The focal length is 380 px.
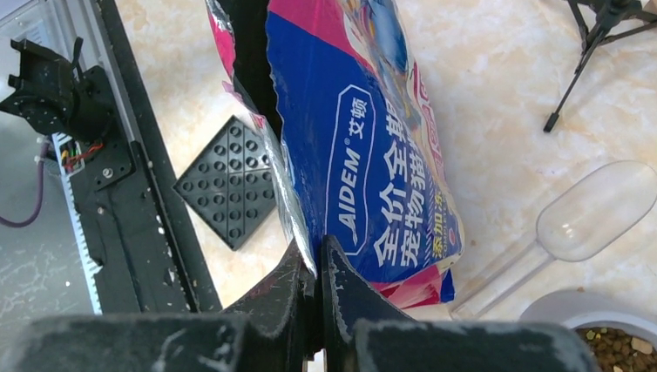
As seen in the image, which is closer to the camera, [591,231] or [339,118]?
[339,118]

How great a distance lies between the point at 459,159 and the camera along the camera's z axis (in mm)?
434

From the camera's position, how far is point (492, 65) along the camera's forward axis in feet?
1.480

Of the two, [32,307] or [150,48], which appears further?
[150,48]

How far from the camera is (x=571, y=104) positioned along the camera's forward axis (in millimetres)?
420

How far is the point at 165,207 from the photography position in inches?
20.27

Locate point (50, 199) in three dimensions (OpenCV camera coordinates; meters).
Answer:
(-0.410, 0.021, 0.550)

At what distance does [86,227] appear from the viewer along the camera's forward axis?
0.518 meters

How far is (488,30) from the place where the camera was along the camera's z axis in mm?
462

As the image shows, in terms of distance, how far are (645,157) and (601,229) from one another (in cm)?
11.7

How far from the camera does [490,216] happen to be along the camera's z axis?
1.352 feet

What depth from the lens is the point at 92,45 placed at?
0.605m

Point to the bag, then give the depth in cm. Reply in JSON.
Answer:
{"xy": [368, 153], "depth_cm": 16.5}

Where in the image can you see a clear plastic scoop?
[587, 213]

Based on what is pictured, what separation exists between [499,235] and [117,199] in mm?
495

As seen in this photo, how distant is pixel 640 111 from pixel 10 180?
851 millimetres

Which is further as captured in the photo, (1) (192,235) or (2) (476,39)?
(1) (192,235)

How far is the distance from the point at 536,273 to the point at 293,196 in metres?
0.363

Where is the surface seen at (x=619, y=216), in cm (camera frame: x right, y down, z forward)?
(26.6, 2.8, 34.0)
